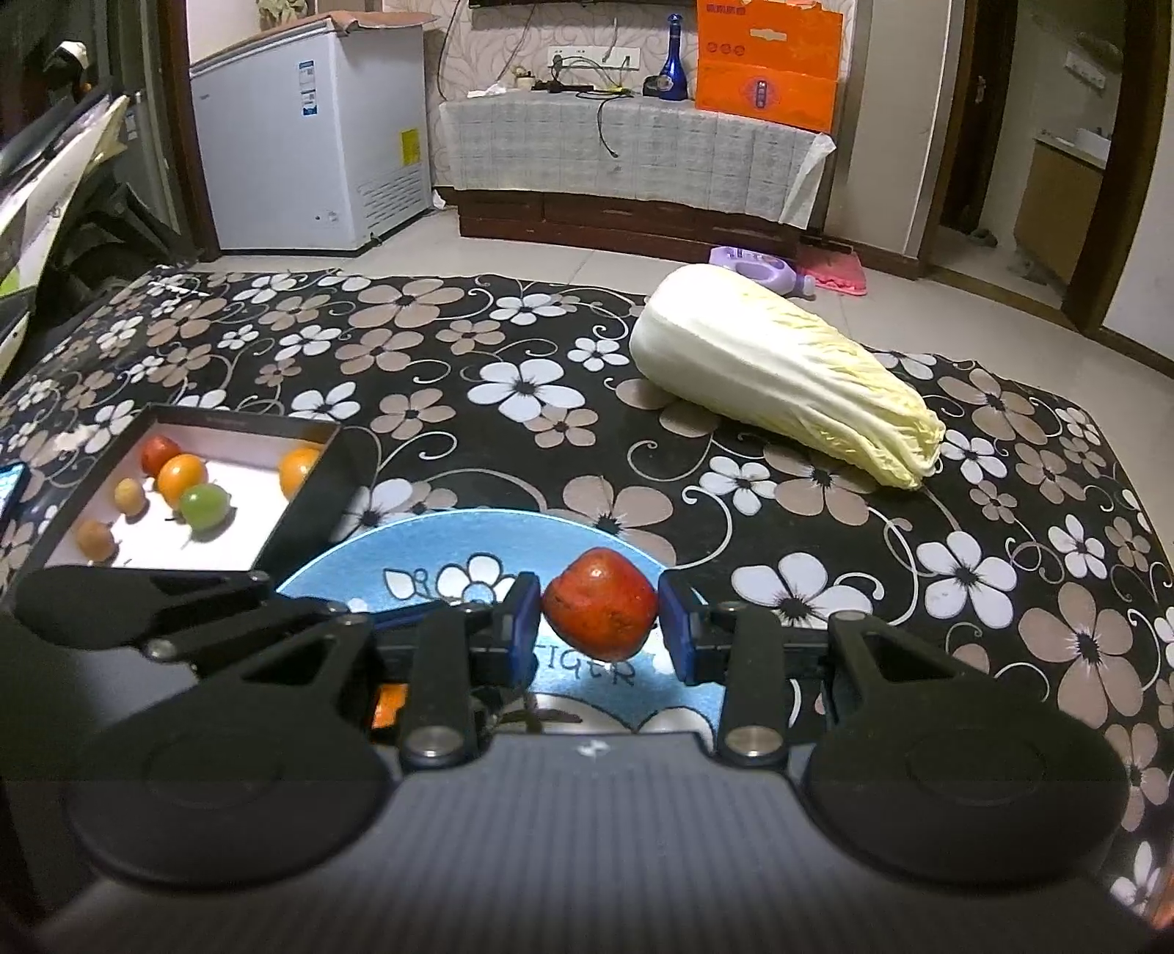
If this photo were printed on thin paper and viewed from the back against a light, which side would the black-walled box at (309,507) be on, left or right?
Answer: Right.
Which way should the black-walled box at (309,507) be pushed to move it toward the middle of the photo, right or left?
Answer: Right.
Is it false that the napa cabbage is closer to the camera than the red fruit at (600,604)?
Answer: Yes.
Which of the napa cabbage or the red fruit at (600,604) would a ball rolled straight from the camera at constant speed hit first, if aimed at each in turn?
Answer: The red fruit.
Would a negative result for the width of the red fruit at (600,604) minus the width of the napa cabbage indicate a calculation mistake?
Answer: No.
If crop_x is updated from the red fruit at (600,604)'s center x to the napa cabbage's center x, does the crop move toward the left or right?
Answer: Right.
